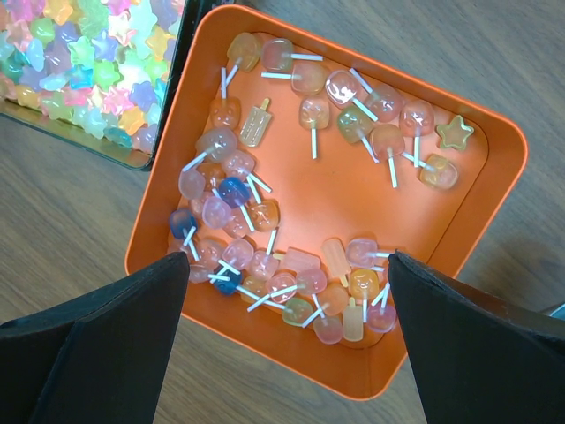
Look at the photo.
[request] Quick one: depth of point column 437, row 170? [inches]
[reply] Looks like 8.8 in.
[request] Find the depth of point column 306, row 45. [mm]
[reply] Estimated at 205 mm.
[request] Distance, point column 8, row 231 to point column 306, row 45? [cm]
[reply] I'd say 30.3 cm.
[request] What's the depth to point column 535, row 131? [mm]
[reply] It's roughly 214 mm from the lens.
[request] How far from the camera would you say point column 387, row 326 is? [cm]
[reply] 25.1 cm.
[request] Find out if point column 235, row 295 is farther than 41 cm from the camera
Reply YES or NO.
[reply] NO
